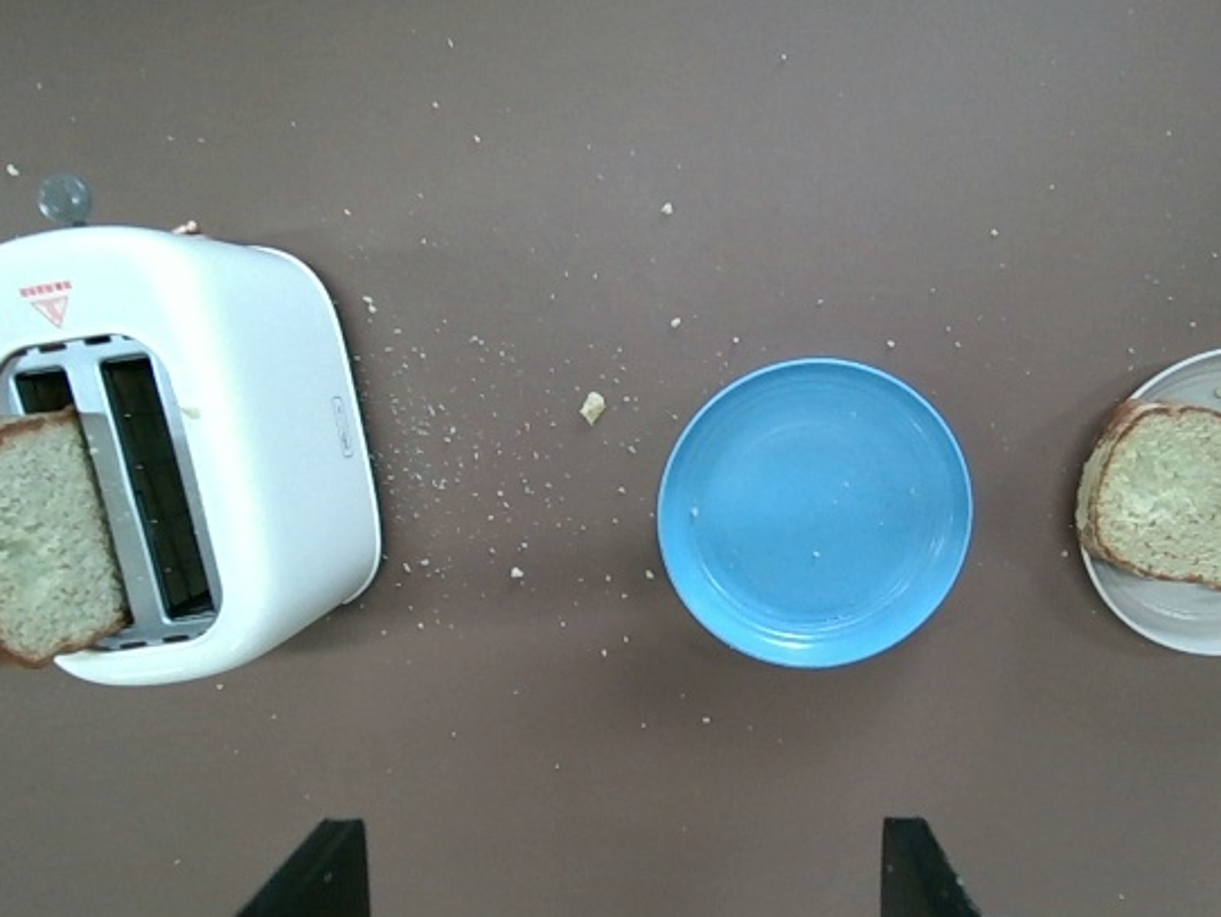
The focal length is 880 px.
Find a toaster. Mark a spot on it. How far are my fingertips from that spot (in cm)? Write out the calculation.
Where the fingertips would meet: pixel (628, 837), depth ≈ 16.4 cm
Toaster: pixel (192, 350), depth ≈ 40.1 cm
Ahead = object depth − fingertip depth = 40.1 − 16.4 = 23.7 cm
Right of the fingertips ≈ -21.7 cm
Down from the fingertips ≈ -13.5 cm
Straight-line distance = √(ahead² + right² + down²) = √(23.7² + (-21.7)² + (-13.5)²) = 34.9 cm
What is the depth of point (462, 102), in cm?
53.0
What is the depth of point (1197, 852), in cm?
60.7
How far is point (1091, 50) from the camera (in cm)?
51.8
